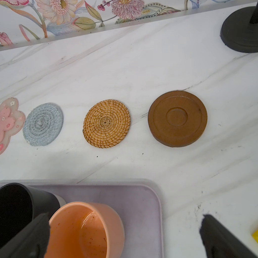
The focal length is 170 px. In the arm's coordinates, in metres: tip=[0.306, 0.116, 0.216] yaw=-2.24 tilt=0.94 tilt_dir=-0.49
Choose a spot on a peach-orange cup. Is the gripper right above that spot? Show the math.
Peach-orange cup: at (82, 242)
Where the gripper would land: (155, 222)
Offset right in the picture ~ -0.121 m
Offset up in the picture ~ -0.028 m
Picture right, in the arm's axes = (cos(yaw), sin(yaw)) = (cos(-2.24), sin(-2.24)) = (-0.620, -0.784)
Picture up, in the arm's axes = (-sin(yaw), cos(yaw)) = (0.784, -0.620)
Move = offset right * picture right + offset up * picture up = -0.121 * (-0.620, -0.784) + (-0.028) * (0.784, -0.620) = (0.053, 0.112) m
New position = tip + move = (0.306, 0.116) + (0.053, 0.112) = (0.359, 0.228) m
Distance to move = sqrt(0.053**2 + 0.112**2) = 0.124 m
Lined up (within 0.02 m)? 0.124 >= 0.02, so no
